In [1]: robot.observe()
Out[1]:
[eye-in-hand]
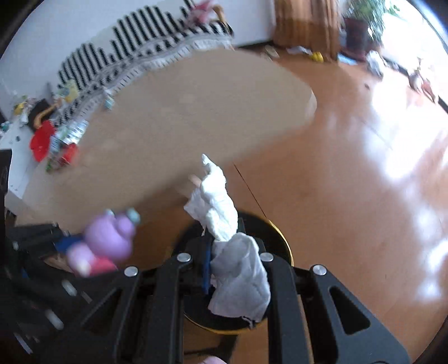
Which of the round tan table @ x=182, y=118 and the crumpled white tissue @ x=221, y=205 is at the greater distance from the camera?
the round tan table

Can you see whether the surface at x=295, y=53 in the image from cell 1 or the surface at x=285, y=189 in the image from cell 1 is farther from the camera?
the surface at x=295, y=53 in the image from cell 1

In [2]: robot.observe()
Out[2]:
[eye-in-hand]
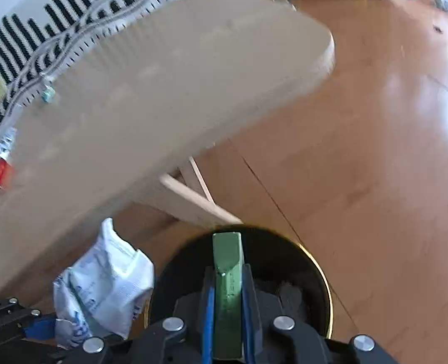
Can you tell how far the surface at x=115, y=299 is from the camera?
145 millimetres

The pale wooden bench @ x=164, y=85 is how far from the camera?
232 millimetres

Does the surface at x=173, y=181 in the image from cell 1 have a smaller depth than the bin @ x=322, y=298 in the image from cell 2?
yes

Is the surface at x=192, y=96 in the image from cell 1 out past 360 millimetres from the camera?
no

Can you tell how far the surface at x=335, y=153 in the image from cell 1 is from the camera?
661 millimetres

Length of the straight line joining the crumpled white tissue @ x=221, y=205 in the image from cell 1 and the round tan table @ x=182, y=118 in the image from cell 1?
155 millimetres

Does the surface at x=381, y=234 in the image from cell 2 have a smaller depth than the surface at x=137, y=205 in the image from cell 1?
no

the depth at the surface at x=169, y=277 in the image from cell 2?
377 millimetres

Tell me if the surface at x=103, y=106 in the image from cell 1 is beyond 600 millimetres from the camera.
no

